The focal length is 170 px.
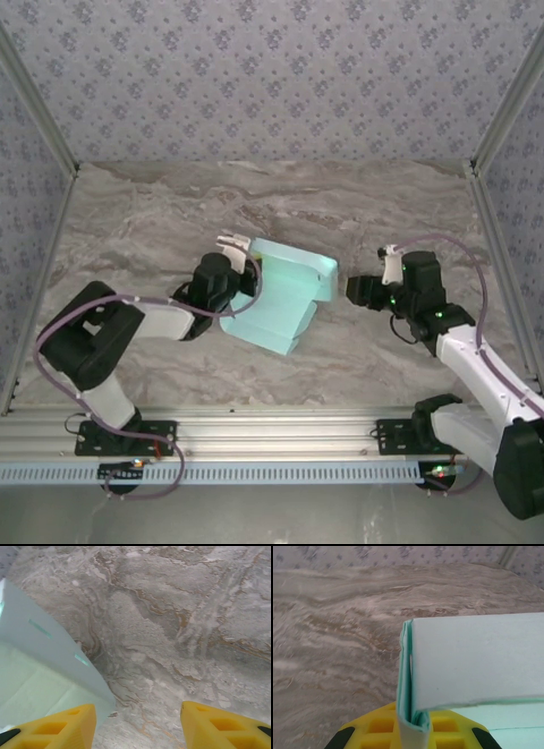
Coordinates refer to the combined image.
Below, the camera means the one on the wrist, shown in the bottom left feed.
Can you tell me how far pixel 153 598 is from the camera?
27.7 centimetres

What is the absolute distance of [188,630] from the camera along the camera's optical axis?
0.230 meters

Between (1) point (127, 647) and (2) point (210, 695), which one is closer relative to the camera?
(2) point (210, 695)

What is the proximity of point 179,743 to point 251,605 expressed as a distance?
190mm

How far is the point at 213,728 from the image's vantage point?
6.2cm

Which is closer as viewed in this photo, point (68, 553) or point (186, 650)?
point (186, 650)

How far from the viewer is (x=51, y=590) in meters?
0.440

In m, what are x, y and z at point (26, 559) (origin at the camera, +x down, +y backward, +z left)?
(-0.323, -0.601, 0.401)

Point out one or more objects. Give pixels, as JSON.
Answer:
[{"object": "box wall", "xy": [46, 652]}]

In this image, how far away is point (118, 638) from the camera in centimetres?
28.0

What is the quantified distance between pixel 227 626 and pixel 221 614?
19mm

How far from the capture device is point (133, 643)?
0.862 ft

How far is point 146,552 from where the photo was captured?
0.327 m

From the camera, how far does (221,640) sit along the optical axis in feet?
0.676

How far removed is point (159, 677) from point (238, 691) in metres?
0.092

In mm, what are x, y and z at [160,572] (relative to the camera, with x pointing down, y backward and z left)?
(-134, -292, -43)

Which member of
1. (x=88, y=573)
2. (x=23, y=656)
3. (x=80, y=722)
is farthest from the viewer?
(x=88, y=573)

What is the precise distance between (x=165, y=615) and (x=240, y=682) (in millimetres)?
135
